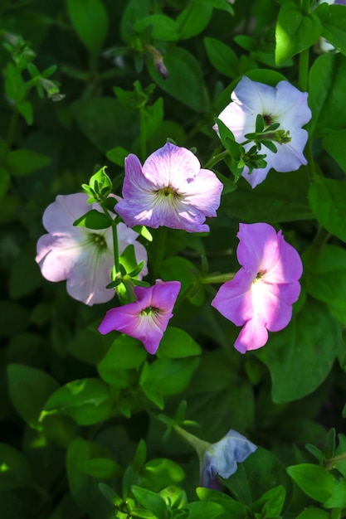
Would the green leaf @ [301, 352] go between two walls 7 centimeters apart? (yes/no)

yes

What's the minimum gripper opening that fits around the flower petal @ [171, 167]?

My estimate is 2.5 centimeters.

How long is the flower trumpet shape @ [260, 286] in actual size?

Somewhere around 5.9 centimeters.

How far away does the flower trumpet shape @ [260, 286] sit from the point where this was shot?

The camera is 51.6 centimeters from the flower trumpet shape @ [260, 286].

